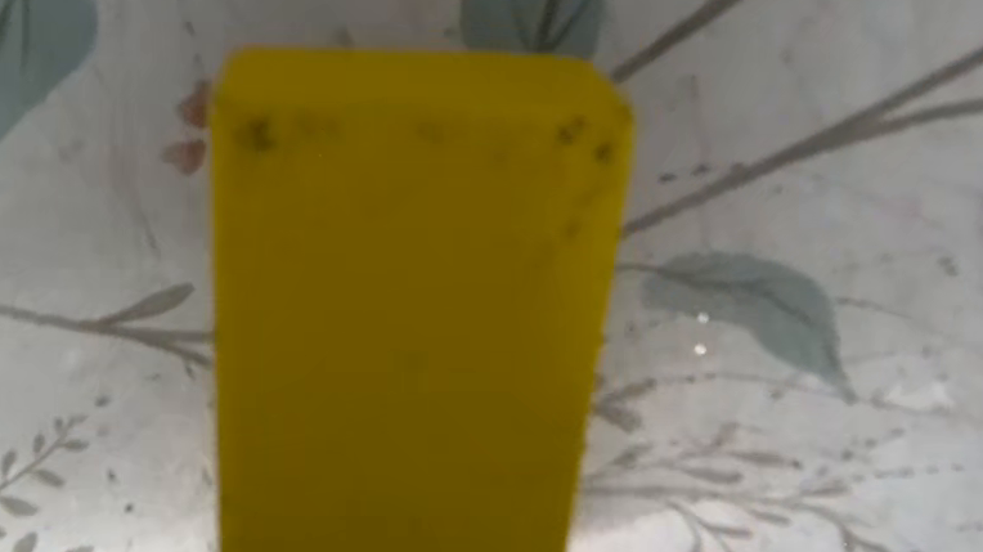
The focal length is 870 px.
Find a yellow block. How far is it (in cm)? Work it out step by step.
Pixel: (449, 359)
Edges: (221, 519), (568, 519)
Size in pixels = 568 − 221 = 347 px
Physical size ≈ 3.0 cm
Depth = focal length × physical size / size in pixels = 870 × 3.0 / 347 = 7.5 cm
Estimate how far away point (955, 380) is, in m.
0.098
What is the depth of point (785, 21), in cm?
8.6
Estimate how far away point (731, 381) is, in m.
0.099
